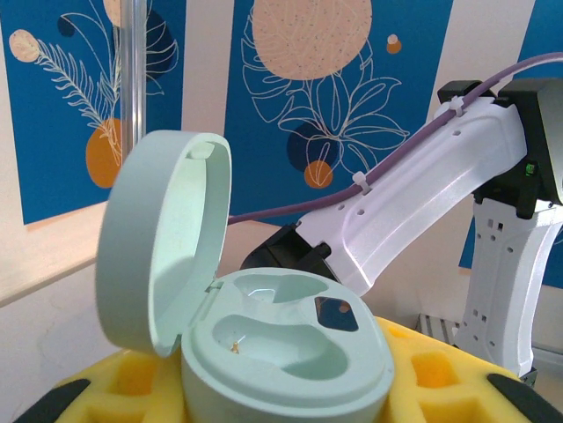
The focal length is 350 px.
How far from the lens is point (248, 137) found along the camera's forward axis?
2.515ft

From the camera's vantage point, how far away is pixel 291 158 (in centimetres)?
74.8

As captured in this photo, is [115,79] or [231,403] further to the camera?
[115,79]

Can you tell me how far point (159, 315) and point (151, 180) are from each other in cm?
3.7

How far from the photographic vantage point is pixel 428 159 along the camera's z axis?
248mm

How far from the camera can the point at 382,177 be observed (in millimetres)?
258

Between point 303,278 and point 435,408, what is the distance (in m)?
0.05

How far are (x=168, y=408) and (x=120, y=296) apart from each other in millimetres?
23

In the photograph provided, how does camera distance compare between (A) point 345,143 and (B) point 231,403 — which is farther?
(A) point 345,143

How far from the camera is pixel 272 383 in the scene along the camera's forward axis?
0.06 meters

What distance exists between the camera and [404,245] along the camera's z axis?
0.822ft

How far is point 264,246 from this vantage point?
0.27 meters

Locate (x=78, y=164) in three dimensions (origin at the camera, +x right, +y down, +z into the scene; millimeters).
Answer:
(-428, -98, 723)

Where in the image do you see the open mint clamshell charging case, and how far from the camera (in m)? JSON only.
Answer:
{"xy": [287, 352], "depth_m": 0.079}

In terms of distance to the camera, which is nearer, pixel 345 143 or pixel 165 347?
pixel 165 347

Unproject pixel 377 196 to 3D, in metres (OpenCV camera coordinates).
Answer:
(0.068, -0.011, 0.247)

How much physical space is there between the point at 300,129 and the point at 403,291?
0.41 meters

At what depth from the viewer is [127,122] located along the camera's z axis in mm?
816
